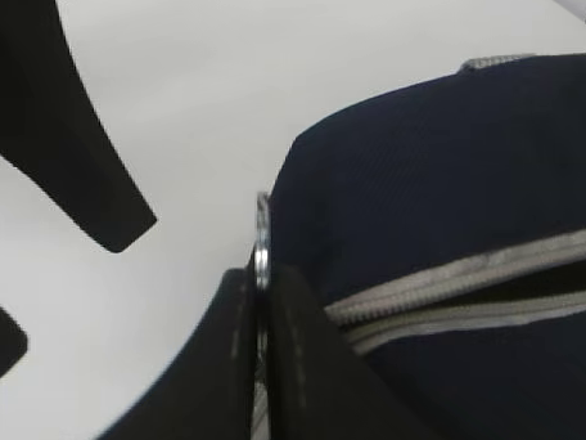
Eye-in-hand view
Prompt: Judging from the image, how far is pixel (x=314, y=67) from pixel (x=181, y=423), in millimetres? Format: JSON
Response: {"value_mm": 508}

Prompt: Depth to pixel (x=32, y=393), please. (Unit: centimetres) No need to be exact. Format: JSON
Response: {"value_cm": 38}

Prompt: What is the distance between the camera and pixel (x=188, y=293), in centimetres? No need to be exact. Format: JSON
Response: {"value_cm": 42}

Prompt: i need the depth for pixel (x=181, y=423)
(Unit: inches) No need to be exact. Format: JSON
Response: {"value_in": 3}

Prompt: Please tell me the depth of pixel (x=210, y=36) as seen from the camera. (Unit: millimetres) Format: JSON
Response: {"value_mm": 586}

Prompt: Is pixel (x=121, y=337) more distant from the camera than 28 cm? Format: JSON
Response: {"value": true}

